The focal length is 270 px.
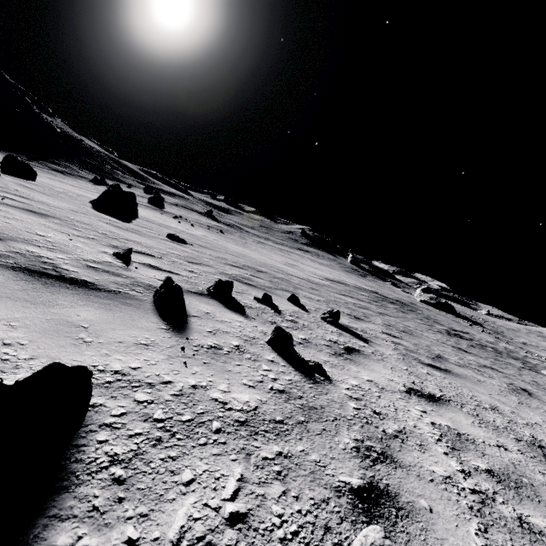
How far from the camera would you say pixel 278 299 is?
5809mm

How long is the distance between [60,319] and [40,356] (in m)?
0.49

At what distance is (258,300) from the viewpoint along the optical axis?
4844 millimetres

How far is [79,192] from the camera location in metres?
17.4

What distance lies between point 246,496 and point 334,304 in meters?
8.21

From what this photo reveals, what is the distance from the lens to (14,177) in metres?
10.7

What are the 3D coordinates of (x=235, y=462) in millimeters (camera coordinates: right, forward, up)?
(-163, 1174, -816)

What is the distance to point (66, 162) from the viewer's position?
131 ft

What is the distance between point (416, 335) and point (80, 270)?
972cm

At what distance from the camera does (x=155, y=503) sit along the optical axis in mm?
894

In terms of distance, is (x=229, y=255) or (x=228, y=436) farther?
(x=229, y=255)

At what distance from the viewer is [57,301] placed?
2.04 metres

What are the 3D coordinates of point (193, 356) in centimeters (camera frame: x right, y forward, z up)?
(-58, 198, -60)

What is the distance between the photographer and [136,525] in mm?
813

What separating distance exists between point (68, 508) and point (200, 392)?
0.81m

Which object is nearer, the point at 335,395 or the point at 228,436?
the point at 228,436

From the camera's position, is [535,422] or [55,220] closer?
[535,422]

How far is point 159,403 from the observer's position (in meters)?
1.37

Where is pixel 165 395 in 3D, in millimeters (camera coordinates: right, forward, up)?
(-569, 1438, -645)

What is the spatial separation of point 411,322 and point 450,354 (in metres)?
5.94

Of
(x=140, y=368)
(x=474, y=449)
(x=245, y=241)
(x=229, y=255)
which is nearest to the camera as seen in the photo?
(x=140, y=368)

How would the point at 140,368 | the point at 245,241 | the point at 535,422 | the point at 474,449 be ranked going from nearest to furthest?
1. the point at 140,368
2. the point at 474,449
3. the point at 535,422
4. the point at 245,241

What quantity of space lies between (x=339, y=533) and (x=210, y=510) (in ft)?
1.64
